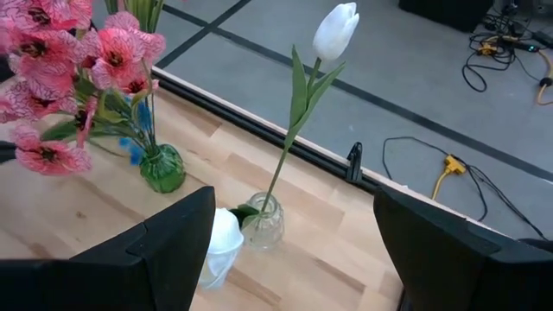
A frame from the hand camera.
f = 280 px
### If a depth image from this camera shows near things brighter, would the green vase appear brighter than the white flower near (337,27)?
no

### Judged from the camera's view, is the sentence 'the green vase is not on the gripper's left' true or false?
false

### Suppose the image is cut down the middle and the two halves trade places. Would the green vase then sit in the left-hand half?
no

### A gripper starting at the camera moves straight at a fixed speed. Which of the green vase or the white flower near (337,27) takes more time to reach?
the green vase

